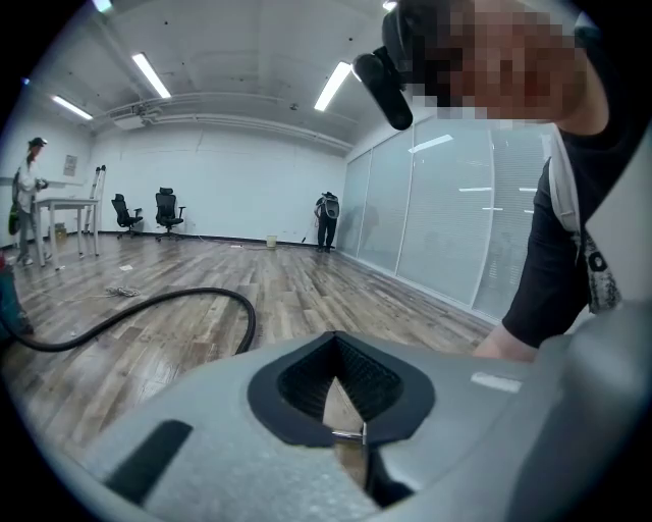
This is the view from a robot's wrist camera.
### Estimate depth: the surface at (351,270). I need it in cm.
Roughly 222.2 centimeters.

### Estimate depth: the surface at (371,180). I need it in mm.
Roughly 2774 millimeters.

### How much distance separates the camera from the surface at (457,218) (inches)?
Roughly 52.5 inches.

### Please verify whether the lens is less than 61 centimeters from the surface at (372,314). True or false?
False.

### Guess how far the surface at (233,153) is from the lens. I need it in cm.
Roughly 277.8 centimeters.

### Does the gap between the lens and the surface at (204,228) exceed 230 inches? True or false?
False.

